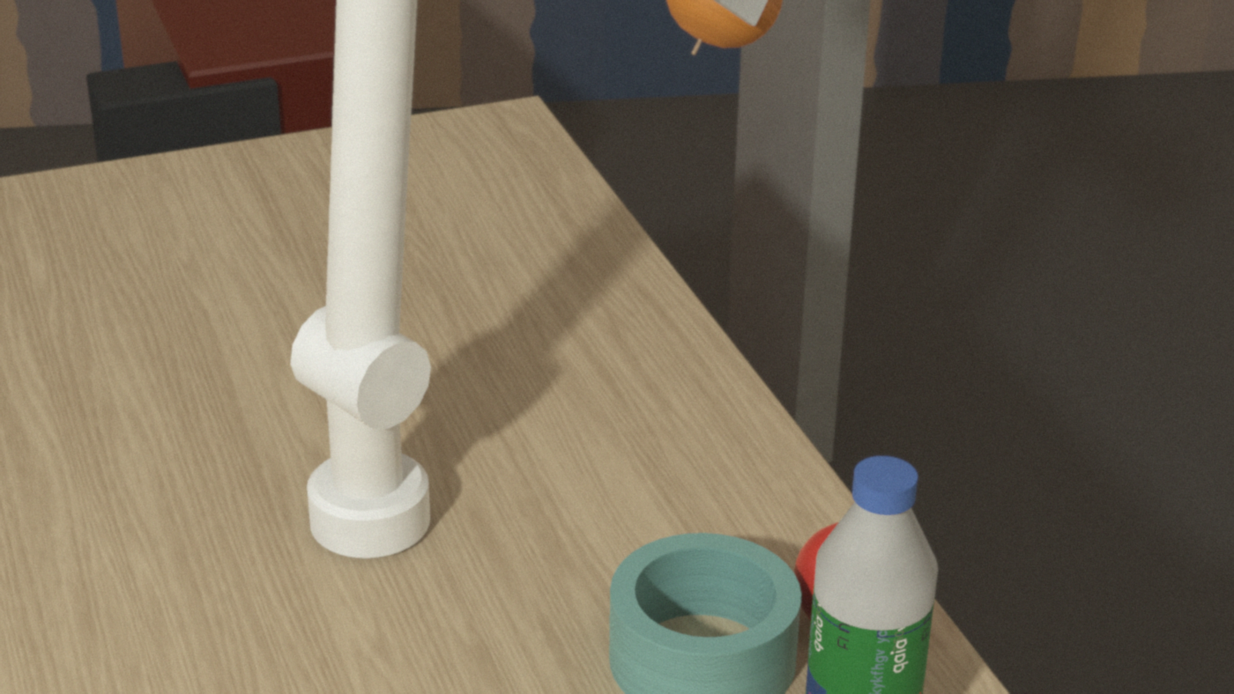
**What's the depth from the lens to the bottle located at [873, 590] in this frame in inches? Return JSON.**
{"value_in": 40.1}

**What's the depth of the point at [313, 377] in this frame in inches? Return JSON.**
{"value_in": 46.9}

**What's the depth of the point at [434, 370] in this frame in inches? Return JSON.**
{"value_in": 55.4}

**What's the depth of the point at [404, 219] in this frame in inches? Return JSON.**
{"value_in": 45.6}

